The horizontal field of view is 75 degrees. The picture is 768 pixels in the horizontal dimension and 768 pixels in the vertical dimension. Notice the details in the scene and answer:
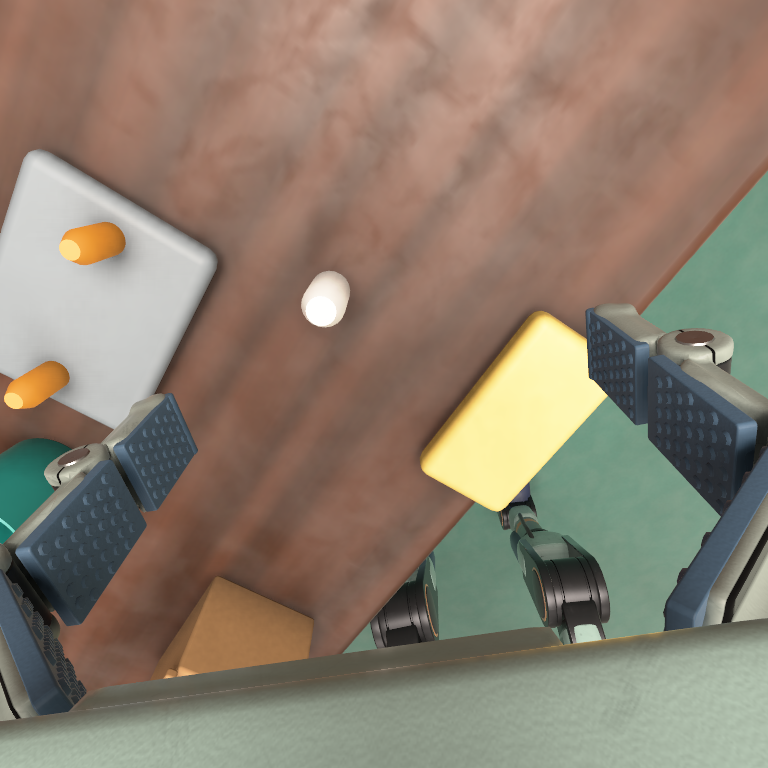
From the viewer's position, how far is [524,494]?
3.815ft

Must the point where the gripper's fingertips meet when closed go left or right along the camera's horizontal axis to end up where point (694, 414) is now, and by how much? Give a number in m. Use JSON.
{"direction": "right", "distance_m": 0.066}

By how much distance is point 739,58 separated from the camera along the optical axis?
9.97 inches

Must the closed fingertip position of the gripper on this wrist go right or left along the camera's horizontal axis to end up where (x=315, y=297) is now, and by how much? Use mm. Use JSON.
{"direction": "left", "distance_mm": 33}

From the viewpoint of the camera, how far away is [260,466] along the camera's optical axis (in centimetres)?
35.6

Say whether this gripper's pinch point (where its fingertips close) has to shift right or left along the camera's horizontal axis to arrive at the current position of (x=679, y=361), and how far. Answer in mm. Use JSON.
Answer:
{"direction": "right", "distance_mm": 72}

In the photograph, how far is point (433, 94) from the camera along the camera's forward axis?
0.261 m

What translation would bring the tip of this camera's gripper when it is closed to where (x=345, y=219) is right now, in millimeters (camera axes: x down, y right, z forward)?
(-94, -20, 117)

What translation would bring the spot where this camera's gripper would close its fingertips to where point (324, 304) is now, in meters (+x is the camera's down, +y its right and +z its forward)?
(-0.041, -0.029, 0.091)

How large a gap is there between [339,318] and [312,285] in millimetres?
23

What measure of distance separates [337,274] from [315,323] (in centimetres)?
4.5

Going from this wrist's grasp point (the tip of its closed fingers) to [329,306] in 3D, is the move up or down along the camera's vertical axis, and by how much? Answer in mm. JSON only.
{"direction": "up", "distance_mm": 40}

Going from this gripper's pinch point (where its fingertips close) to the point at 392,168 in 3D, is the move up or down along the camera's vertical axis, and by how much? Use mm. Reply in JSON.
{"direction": "up", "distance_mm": 118}

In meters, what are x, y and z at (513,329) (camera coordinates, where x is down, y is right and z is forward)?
(-0.034, 0.081, 0.313)

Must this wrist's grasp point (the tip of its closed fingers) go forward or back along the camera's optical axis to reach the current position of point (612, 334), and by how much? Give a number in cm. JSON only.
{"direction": "back", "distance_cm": 3.0}

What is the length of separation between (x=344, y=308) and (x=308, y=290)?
2.1 centimetres

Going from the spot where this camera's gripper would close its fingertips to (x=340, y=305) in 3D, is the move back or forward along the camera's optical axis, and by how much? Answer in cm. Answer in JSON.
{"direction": "forward", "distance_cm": 9.6}

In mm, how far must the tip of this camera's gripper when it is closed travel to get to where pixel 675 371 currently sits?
89

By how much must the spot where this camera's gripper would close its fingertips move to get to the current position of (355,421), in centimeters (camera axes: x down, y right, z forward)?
(2.5, -1.7, 17.0)

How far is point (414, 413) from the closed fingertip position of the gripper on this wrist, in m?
0.170
